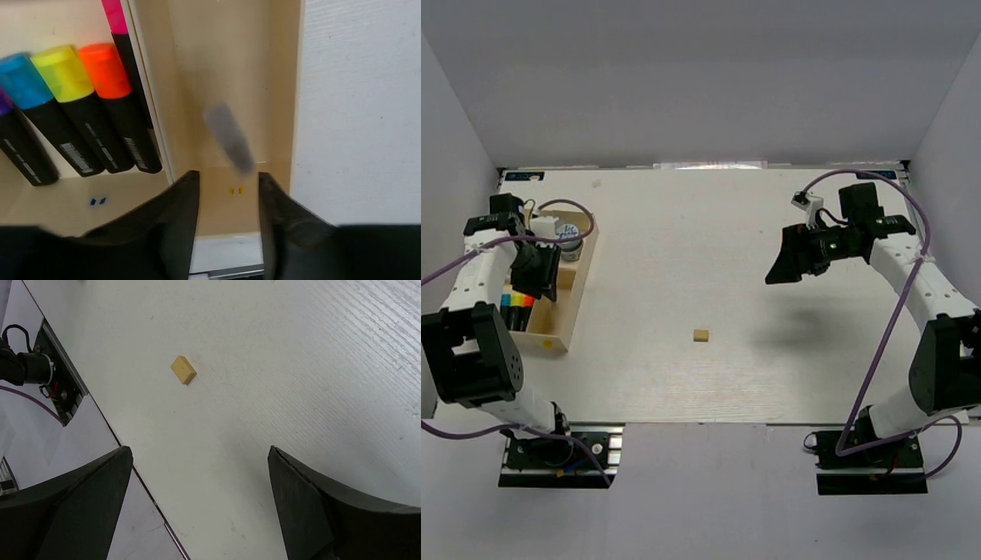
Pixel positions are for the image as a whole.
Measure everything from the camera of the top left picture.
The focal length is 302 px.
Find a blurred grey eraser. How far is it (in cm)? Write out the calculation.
Pixel: (230, 138)
Edges: (219, 146), (243, 132)
Size in pixels = sqrt((243 - 219)^2 + (146 - 132)^2) = 28 px
Real size: about 2.4 cm
Distance from the camera = focal length * real size / size in pixels = 302 * 2.4 / 28 = 25.9 cm
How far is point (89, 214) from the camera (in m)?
0.232
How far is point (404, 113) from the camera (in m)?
0.247
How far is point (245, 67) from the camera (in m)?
0.213
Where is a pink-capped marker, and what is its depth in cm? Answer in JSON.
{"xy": [111, 5], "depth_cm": 17.3}
